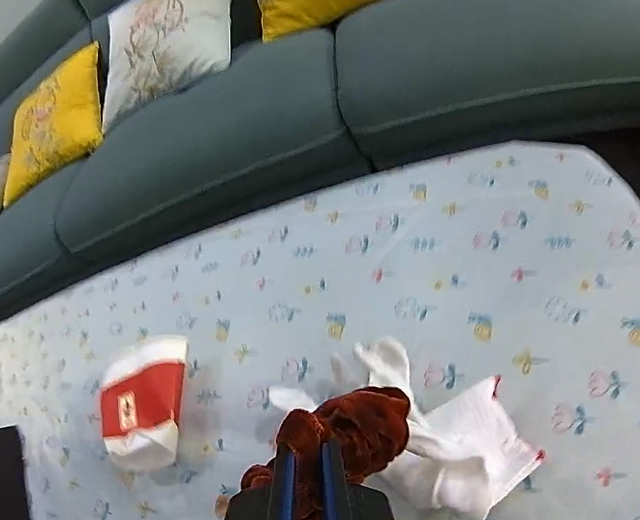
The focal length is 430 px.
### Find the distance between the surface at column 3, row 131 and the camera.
1297 mm from the camera.

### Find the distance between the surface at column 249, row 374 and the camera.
295 mm from the camera.

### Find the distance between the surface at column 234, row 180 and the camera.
777 mm from the camera.

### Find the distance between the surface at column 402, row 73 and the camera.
657 mm from the camera.

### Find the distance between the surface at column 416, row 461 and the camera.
179 mm from the camera.

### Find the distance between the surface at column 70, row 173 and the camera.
1017 mm from the camera.

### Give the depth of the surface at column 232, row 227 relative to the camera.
Maybe 420 mm.

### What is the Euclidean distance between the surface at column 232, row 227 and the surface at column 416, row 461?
About 299 mm apart.

